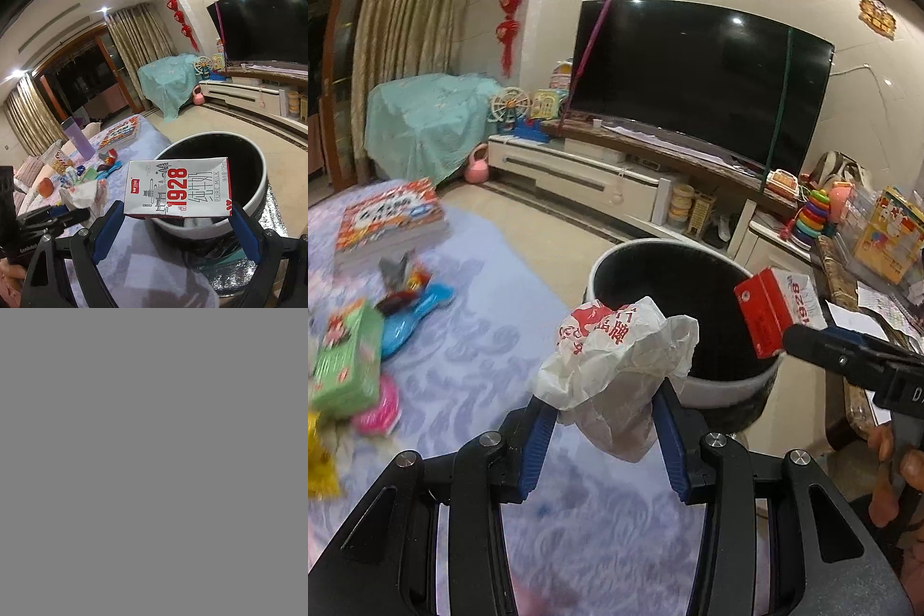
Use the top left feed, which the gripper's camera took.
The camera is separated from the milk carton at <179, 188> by 0.109 meters.
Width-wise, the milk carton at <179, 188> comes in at 0.045 meters.
